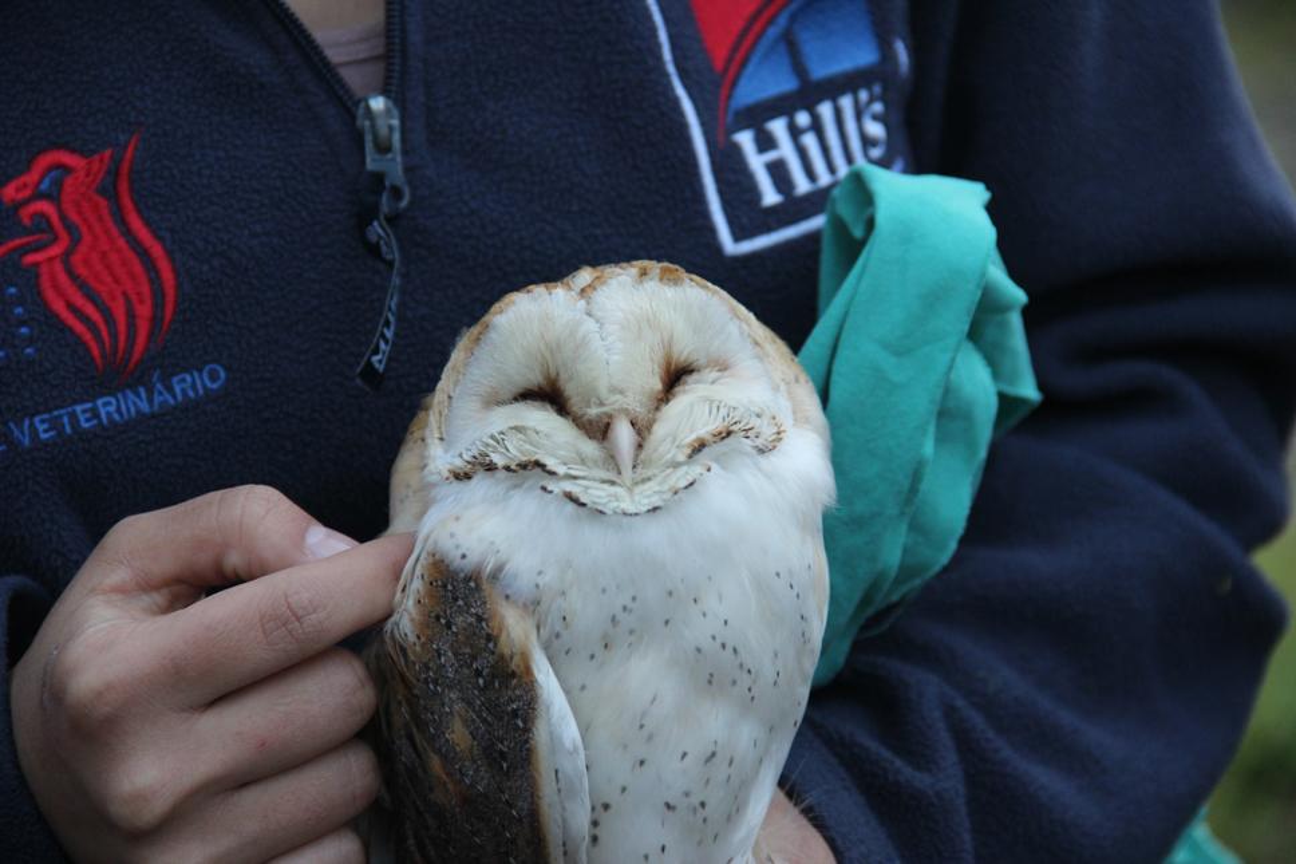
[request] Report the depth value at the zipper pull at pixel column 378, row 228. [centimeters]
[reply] It's about 46.3 cm away.
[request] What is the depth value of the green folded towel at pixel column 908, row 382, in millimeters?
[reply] The camera is 457 mm from the green folded towel at pixel column 908, row 382.
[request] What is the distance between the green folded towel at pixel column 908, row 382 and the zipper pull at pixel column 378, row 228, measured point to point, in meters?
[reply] Best guess: 0.127 m.
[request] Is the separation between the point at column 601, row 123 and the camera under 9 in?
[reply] no
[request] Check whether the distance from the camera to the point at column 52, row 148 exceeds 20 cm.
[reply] yes
